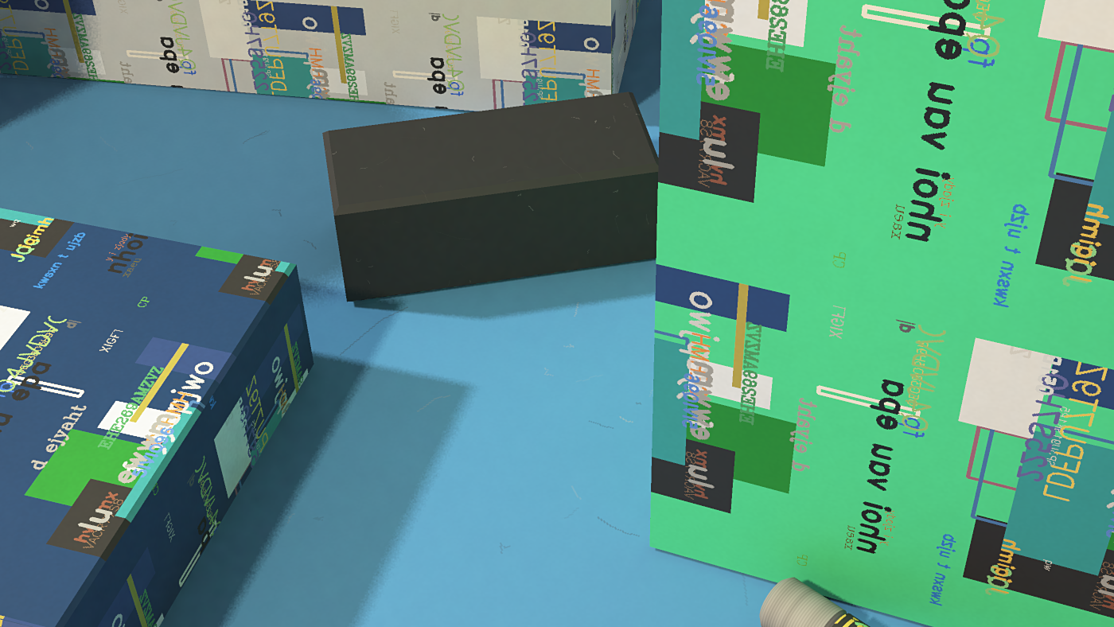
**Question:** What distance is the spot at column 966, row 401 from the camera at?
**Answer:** From the viewpoint of this photo, the spot at column 966, row 401 is 23.1 centimetres away.

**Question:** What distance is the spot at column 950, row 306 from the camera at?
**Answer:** From the viewpoint of this photo, the spot at column 950, row 306 is 22.1 centimetres away.

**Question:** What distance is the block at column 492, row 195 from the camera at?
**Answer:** From the viewpoint of this photo, the block at column 492, row 195 is 31.6 centimetres away.

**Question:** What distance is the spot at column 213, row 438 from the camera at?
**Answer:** From the viewpoint of this photo, the spot at column 213, row 438 is 27.7 centimetres away.

